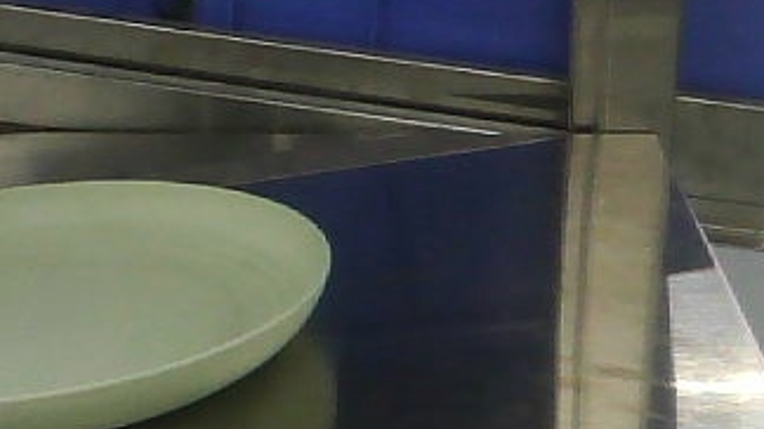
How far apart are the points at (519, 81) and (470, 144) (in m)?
0.054
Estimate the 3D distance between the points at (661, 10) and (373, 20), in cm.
20.3
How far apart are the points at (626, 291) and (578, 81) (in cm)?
14.0
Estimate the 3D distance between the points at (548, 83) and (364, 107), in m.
0.126
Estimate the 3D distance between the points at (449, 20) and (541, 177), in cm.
12.8
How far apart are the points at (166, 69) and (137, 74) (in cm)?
1.9
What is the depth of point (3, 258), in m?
0.527
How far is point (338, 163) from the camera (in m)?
0.810
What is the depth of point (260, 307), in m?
0.475
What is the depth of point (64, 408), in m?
0.348
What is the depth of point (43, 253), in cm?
52.9
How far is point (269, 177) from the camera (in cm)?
80.9
